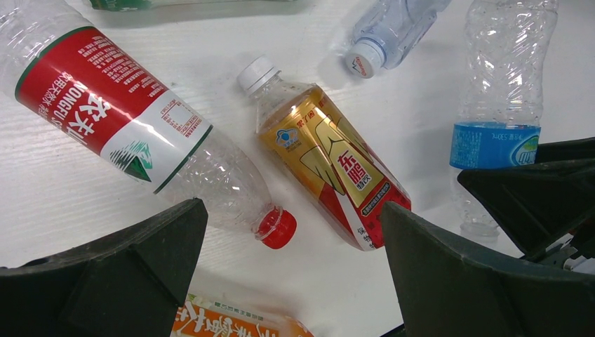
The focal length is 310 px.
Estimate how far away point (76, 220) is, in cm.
21.9
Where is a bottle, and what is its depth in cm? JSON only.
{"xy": [71, 76], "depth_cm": 16.2}
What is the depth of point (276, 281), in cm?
28.8
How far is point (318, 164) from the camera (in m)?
0.230
